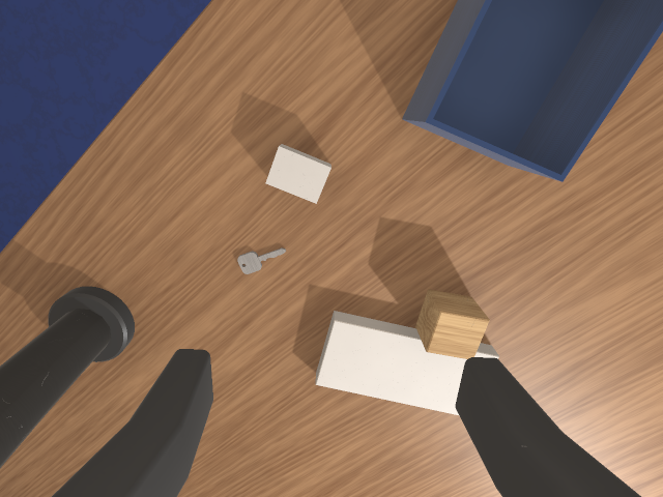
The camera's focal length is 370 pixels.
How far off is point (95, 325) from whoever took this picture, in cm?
36.8 cm.
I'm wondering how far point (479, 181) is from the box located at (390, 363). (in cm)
21.0 cm.
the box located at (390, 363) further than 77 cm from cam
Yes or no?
No.
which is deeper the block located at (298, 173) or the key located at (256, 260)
The key.
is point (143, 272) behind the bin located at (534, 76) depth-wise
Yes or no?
Yes.
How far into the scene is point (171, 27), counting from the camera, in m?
1.046 m.
